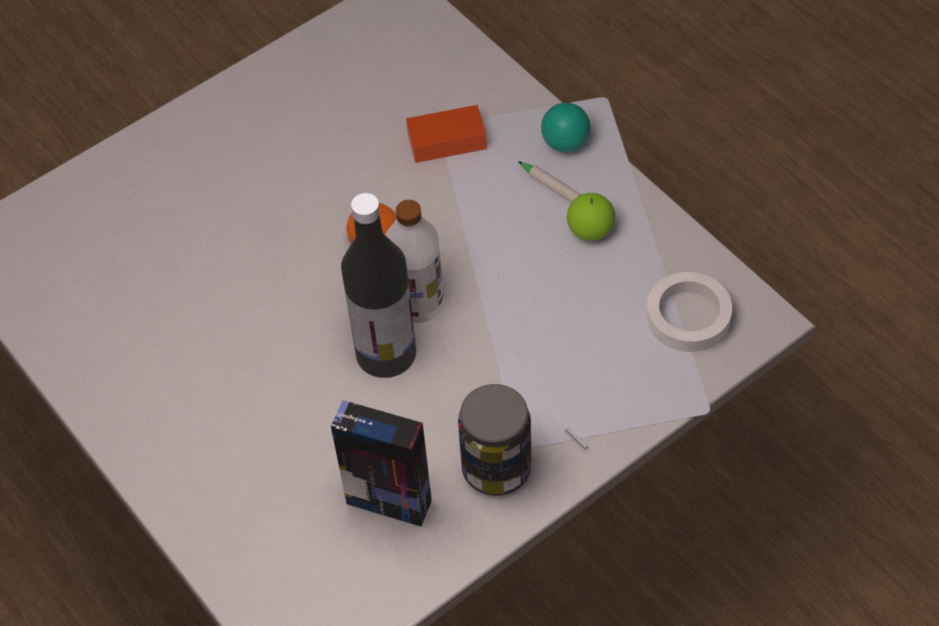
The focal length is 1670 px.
<question>Camera distance of the ball at (565,127)?
[A] 7 feet
[B] 2 feet
[C] 4 feet</question>
<answer>A</answer>
<question>How far does the ball at (565,127) sit from the point at (385,496)?
[A] 3 feet
[B] 6 feet
[C] 4 feet
[D] 2 feet</question>
<answer>D</answer>
<question>Between the box at (446,133) and the bottle at (419,259), how far is it?</question>
<answer>1 foot</answer>
<question>Is the bottle at (419,259) or the point at (645,28) the nearer one?
[A] the point at (645,28)
[B] the bottle at (419,259)</question>
<answer>B</answer>
<question>Of the point at (645,164) and the point at (163,476), is the latter farther from the camera?
[A] Yes
[B] No</question>
<answer>B</answer>
<question>How far does the box at (446,133) lie from the point of view of this shot?
[A] 29 feet
[B] 14 feet
[C] 7 feet
[D] 4 feet</question>
<answer>C</answer>
